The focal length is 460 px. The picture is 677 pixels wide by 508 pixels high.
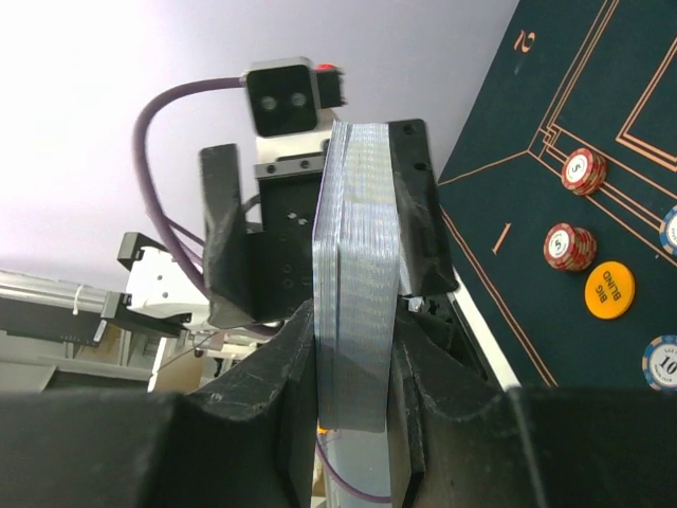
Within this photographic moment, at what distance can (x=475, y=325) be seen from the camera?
563mm

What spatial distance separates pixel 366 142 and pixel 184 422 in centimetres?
11.8

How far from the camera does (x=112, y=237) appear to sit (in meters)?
0.798

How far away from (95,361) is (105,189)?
109.29 inches

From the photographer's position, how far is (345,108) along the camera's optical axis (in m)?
0.715

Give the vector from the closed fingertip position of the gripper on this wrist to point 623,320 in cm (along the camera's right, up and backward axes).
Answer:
(22.6, -3.6, -20.8)

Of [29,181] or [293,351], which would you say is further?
[29,181]

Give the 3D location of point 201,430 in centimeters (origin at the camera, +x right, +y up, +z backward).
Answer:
(-1.3, -1.7, -4.4)

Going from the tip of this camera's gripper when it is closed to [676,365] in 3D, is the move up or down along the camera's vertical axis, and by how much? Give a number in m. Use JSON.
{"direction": "down", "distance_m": 0.055}

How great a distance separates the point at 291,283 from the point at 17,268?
77.6 centimetres

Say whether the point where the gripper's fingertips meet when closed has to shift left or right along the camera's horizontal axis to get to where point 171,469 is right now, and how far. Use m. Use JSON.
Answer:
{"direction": "left", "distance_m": 0.019}

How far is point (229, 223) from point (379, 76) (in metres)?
0.562

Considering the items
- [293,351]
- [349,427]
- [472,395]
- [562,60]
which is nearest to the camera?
[472,395]

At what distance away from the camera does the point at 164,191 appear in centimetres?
75.9

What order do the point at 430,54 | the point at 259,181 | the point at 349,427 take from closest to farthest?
the point at 349,427
the point at 259,181
the point at 430,54

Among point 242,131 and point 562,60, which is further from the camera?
point 242,131

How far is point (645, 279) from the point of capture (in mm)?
345

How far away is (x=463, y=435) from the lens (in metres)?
0.047

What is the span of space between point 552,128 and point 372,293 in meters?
0.481

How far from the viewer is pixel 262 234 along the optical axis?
0.845ft

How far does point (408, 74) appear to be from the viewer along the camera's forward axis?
69.4 cm

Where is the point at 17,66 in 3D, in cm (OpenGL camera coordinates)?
(-44.2, 25.9, -65.1)

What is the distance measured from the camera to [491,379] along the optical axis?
511 millimetres

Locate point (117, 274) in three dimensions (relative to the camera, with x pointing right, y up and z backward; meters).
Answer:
(-0.391, -0.037, -0.835)

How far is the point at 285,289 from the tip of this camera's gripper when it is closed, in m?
0.102

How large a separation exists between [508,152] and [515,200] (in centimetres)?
7.4
